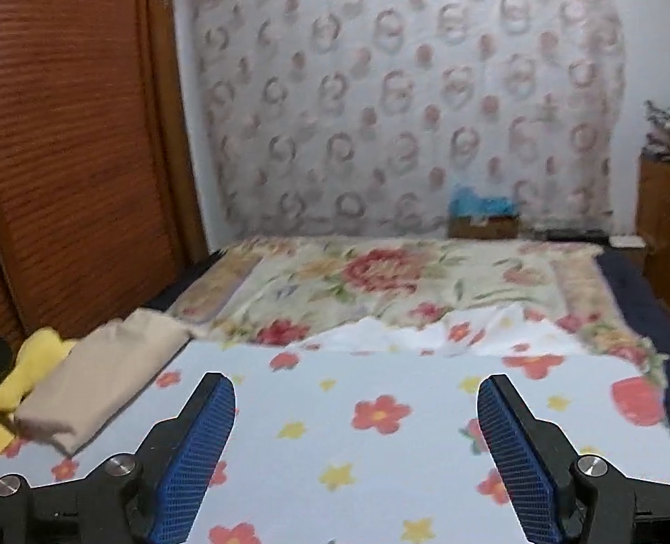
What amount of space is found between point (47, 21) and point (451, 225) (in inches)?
71.02

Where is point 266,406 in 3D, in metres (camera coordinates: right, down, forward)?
(-0.070, 0.135, 0.414)

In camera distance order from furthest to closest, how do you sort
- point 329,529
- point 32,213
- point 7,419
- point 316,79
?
point 316,79
point 32,213
point 7,419
point 329,529

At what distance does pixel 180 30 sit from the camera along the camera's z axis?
77.31 inches

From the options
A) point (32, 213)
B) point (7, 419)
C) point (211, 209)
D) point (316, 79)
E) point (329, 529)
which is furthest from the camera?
point (211, 209)

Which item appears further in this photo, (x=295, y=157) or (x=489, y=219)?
(x=295, y=157)

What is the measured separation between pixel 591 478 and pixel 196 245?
163.4cm

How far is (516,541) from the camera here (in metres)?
0.23

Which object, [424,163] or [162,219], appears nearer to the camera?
[162,219]

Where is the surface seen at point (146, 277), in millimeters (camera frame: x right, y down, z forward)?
(-601, 18, 1266)

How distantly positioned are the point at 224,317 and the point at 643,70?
2.13 m

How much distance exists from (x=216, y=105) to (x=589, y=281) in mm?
1960

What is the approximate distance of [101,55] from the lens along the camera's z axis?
978 mm

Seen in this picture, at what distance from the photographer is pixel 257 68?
1.99 meters

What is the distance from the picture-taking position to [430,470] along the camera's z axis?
0.31m

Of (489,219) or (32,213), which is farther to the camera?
(489,219)

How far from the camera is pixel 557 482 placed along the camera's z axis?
2.59 inches

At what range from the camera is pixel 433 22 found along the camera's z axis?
1710 millimetres

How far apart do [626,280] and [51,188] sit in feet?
5.26

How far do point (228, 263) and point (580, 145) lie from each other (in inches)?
65.44

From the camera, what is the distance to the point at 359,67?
1885 millimetres

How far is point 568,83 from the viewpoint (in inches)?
64.28

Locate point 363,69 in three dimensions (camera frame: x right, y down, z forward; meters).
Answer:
(0.129, -0.973, 1.887)
